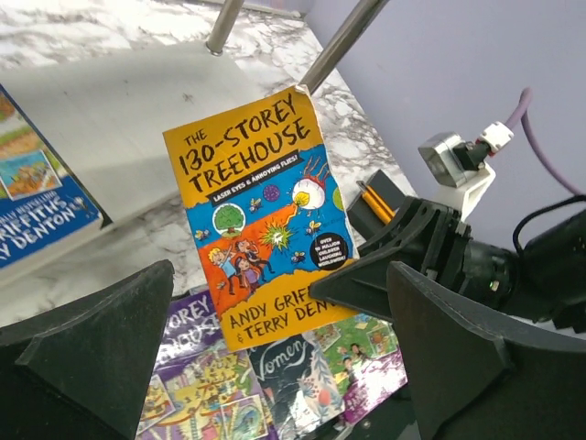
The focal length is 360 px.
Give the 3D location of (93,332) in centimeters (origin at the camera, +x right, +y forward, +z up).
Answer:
(-5.1, 9.0, -2.7)

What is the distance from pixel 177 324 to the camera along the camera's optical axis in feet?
1.20

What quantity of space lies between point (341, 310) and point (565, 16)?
25.60 inches

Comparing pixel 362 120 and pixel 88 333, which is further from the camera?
pixel 362 120

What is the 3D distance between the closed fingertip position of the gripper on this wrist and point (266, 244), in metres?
0.15

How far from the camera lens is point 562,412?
5.6cm

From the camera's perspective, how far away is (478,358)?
76 millimetres

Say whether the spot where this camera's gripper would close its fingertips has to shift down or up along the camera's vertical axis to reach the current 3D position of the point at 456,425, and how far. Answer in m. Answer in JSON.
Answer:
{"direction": "down", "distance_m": 0.030}

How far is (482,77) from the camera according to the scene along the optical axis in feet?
2.29

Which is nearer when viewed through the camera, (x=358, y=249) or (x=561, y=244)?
(x=561, y=244)

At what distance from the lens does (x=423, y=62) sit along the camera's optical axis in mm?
769

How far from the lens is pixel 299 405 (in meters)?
0.41

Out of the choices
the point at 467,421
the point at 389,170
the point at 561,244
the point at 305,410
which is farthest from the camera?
the point at 389,170

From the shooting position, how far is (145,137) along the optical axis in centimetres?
42.6

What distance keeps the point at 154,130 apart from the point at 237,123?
0.19 meters

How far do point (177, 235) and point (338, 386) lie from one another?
28.6cm

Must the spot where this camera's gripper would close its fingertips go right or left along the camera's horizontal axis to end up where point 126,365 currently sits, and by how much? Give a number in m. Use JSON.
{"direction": "left", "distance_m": 0.045}

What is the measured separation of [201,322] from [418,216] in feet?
0.79

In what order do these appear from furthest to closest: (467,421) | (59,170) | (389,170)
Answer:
(389,170) → (59,170) → (467,421)

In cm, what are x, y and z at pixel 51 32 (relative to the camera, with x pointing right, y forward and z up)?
(-34.4, 49.9, 27.0)

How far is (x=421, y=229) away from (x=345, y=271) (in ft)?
0.22

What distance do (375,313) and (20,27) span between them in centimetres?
57.9

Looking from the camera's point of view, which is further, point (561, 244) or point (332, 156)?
point (332, 156)

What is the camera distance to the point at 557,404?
0.186 ft

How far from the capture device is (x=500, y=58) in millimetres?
668

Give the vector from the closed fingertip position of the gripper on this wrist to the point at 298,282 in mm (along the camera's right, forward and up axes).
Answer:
(9, 150, -30)

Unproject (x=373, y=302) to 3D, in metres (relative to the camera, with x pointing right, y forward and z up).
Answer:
(0.063, 0.292, -0.064)
